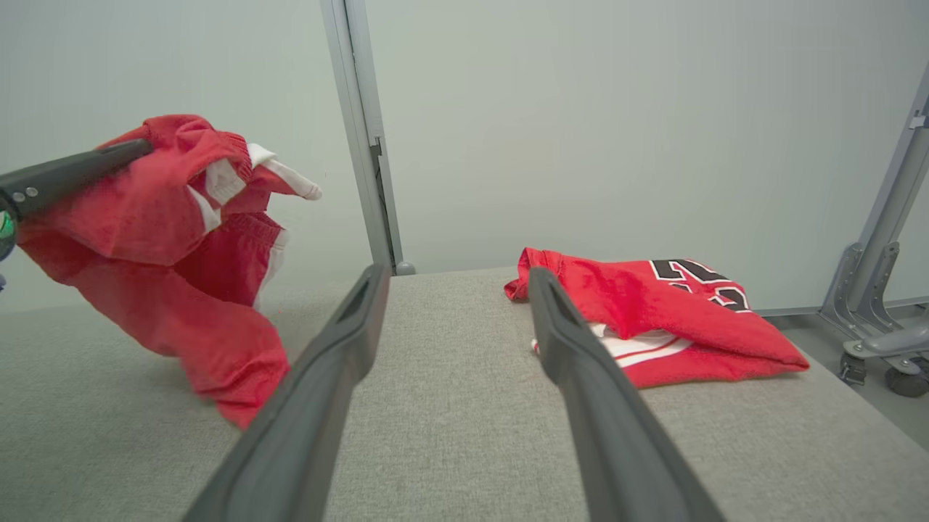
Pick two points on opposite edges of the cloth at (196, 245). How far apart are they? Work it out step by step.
Real span ≈ 15.9 cm
Opposite edges: (127, 333), (271, 153)
Apparent span = √((271 - 127)² + (333 - 153)²) = 231 px
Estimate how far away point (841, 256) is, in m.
0.746
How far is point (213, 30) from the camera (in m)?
0.565
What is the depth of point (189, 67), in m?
0.586
